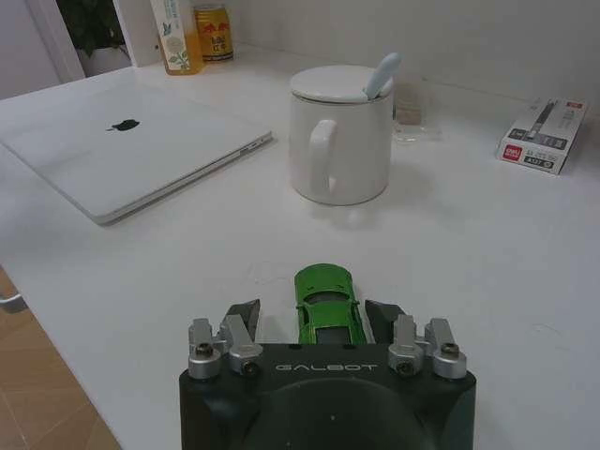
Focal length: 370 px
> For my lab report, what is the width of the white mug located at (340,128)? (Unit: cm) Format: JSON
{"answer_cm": 8.2}
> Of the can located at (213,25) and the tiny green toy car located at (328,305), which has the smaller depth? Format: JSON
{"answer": "tiny green toy car"}
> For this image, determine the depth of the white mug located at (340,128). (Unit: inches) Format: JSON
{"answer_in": 10.5}
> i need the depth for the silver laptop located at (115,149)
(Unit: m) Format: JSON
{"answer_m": 0.389}
